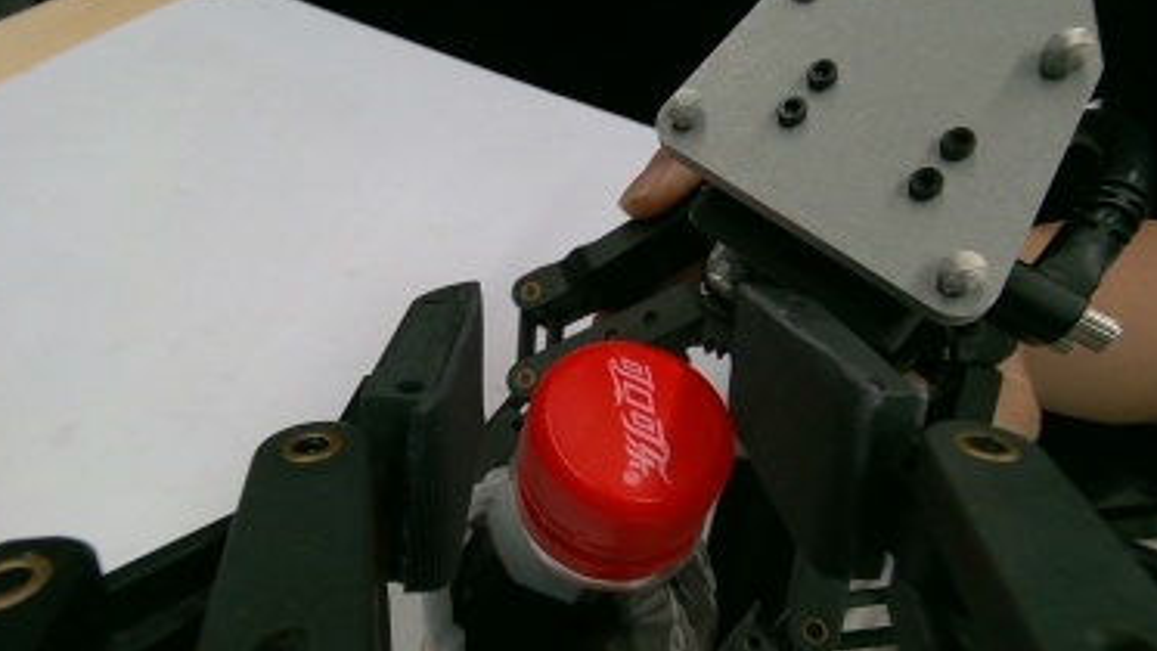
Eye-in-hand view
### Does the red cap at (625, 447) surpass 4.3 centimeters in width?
no

